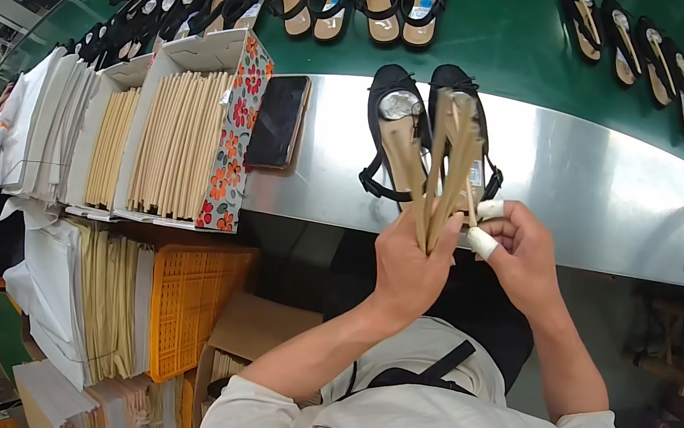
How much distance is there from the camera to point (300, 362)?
340 mm

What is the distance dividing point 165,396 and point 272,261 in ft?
2.312

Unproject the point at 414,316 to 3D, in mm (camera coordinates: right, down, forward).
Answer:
(74, 105, 307)

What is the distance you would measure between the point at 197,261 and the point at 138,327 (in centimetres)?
28.7

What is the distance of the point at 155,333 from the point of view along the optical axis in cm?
70.6

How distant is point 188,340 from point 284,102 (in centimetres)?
79.8

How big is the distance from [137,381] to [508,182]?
5.663 feet

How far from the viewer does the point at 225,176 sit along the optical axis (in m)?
0.425

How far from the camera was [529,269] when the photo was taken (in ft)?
0.904

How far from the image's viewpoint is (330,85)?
5.053 ft

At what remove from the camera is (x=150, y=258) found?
27.30 inches

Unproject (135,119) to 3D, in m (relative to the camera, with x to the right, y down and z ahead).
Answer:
(-0.360, -0.165, 0.444)

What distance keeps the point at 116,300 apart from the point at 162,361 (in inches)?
10.70

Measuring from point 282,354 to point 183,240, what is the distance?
0.619 metres

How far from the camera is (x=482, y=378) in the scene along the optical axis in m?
0.401

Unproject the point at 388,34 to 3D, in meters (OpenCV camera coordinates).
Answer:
(0.077, -0.313, 0.480)

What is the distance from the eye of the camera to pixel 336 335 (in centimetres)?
33.6

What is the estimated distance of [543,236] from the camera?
0.277 m
